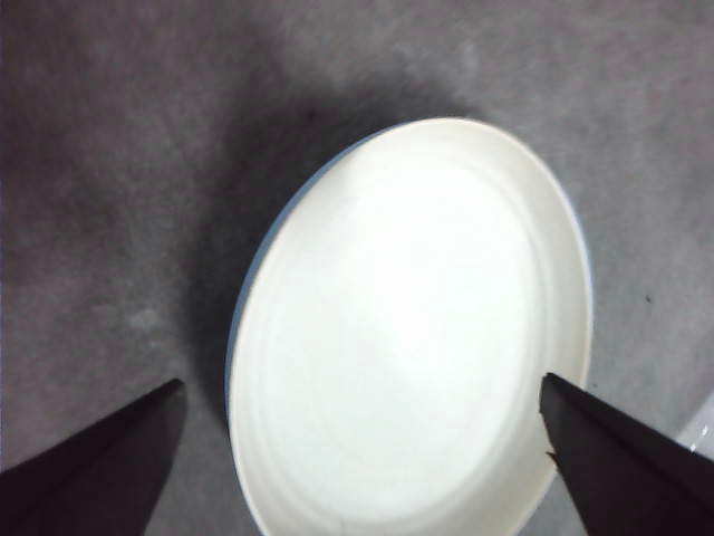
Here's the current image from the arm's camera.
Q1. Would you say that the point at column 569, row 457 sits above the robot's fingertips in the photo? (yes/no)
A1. No.

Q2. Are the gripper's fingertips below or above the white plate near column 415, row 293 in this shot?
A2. Below.

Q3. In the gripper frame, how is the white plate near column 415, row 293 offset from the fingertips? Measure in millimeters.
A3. 22 to the right, 21 down, 109 forward

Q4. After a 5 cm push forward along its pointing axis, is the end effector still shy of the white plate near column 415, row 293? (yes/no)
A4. Yes.

